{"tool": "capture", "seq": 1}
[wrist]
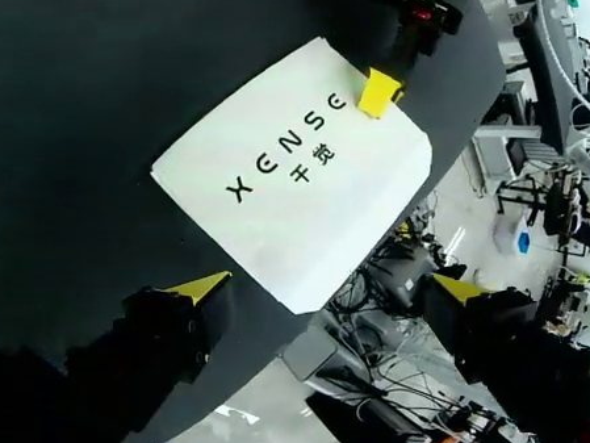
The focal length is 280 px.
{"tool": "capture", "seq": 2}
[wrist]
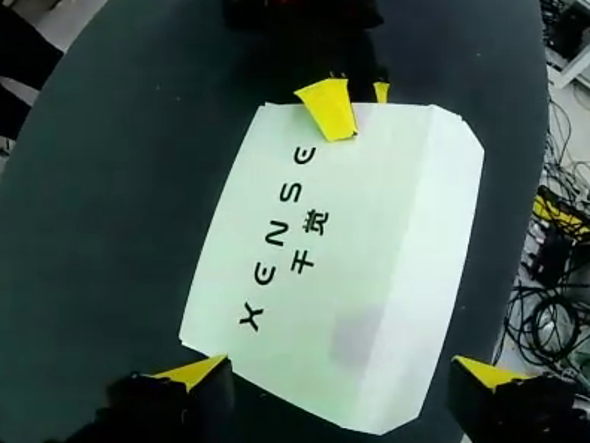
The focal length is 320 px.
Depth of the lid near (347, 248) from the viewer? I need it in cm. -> 17
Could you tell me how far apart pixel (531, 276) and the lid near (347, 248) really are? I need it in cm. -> 99
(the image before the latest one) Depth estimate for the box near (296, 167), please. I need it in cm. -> 20
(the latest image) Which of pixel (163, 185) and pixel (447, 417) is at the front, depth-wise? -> pixel (447, 417)
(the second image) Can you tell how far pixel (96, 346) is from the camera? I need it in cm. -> 26
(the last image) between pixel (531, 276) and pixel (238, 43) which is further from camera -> pixel (531, 276)
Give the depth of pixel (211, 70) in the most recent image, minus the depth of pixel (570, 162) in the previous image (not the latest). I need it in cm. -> -80
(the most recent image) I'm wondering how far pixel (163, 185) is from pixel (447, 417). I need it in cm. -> 33
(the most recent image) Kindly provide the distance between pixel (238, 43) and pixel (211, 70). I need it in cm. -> 4
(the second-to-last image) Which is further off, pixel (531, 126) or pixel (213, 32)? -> pixel (531, 126)
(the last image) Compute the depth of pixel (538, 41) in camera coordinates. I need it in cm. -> 29
